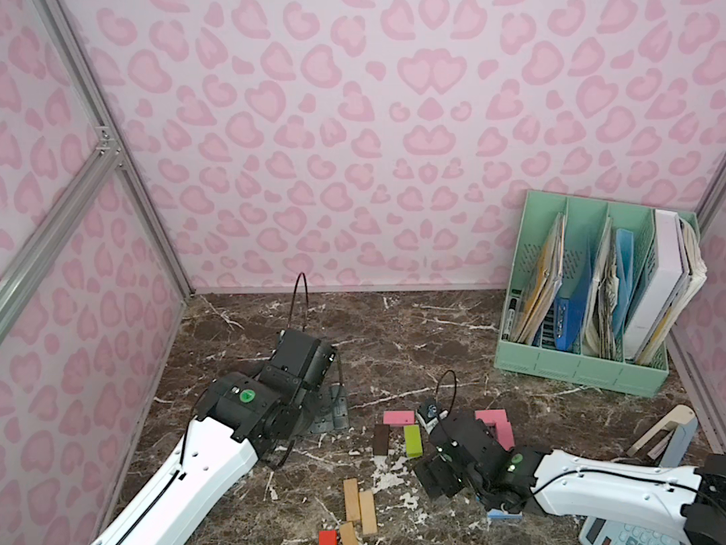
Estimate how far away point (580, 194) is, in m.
1.071
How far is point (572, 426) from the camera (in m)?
0.995
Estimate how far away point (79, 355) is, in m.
0.887
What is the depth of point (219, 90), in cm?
91.0
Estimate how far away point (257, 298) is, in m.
1.234
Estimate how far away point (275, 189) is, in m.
1.072
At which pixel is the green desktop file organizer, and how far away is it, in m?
(595, 291), 0.932 m
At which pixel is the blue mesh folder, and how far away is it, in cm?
(569, 315), 117.2 cm
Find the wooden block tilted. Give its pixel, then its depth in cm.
(367, 501), 89.4 cm
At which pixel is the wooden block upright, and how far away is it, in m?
(350, 488), 0.906 m
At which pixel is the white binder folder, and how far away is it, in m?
(672, 283), 0.906 m
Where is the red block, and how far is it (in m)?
(328, 541), 0.853 m
